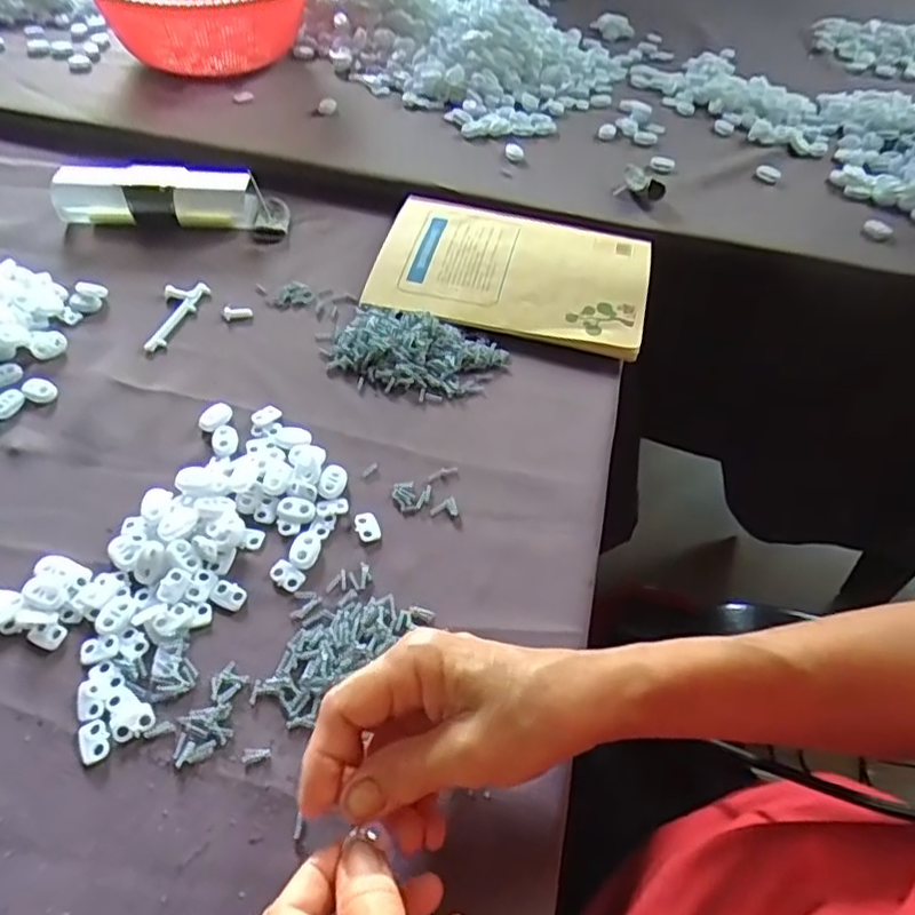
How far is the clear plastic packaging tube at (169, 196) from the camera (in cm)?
57.0
